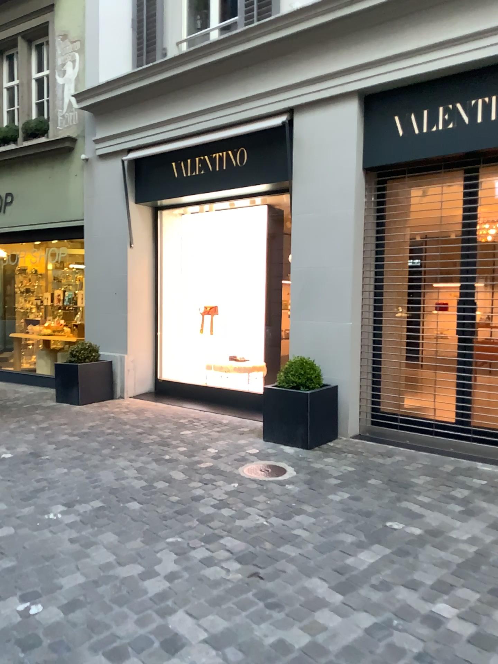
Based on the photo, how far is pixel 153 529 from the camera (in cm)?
308

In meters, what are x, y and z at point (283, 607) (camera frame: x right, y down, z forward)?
(0.15, 1.20, 2.33)

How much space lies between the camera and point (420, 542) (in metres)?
2.90

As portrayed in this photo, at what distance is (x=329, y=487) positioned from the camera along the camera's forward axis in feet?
12.3

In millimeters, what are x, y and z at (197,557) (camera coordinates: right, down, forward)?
(-254, 1163, 2742)

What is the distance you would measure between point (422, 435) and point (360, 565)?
2356 mm

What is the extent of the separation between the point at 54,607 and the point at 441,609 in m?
1.63

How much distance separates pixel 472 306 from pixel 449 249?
54 cm

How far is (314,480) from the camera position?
3.89 m

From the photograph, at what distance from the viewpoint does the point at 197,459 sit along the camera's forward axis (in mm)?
4402

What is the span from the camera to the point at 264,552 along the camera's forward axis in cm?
280

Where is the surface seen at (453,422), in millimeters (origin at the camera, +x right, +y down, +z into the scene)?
(1773, 844, 4727)

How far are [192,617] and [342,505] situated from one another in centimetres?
142

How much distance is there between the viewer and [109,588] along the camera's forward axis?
2.46 metres

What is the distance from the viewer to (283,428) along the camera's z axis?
4875mm

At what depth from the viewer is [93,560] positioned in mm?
2727
